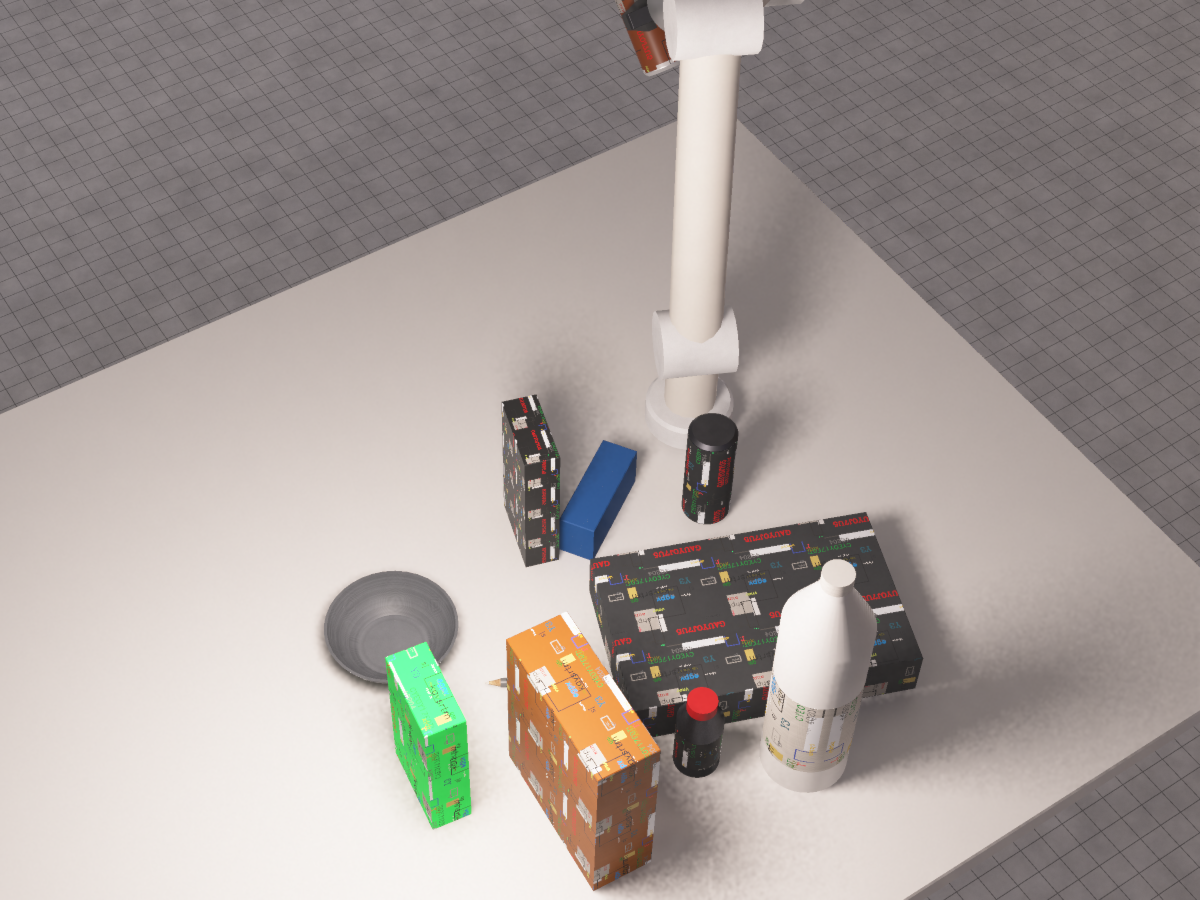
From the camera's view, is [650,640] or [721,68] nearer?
[721,68]

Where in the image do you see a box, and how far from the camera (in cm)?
(581, 750), 175.8 cm

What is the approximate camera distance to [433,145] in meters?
3.75

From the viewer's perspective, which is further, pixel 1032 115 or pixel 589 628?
pixel 1032 115

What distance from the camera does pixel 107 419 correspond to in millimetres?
2257

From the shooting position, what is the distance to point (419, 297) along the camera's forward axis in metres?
2.39

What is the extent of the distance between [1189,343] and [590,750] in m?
2.05

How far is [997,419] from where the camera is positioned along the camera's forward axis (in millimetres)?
2287

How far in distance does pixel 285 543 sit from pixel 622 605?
38.3 cm

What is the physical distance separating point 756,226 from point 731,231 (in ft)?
0.11

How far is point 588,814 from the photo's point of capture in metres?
1.81

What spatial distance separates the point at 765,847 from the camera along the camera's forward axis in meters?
1.94

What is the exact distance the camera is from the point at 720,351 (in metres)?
2.15

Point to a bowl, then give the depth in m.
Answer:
[388, 621], 2.087 m

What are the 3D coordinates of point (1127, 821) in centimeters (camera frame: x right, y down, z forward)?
(76.1, 53.6, 287.8)

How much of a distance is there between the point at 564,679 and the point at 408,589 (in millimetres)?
337

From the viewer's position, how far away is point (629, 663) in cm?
199.7

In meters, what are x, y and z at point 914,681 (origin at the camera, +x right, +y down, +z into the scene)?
(0.322, 0.237, 2.042)

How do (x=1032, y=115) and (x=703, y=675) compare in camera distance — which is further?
(x=1032, y=115)
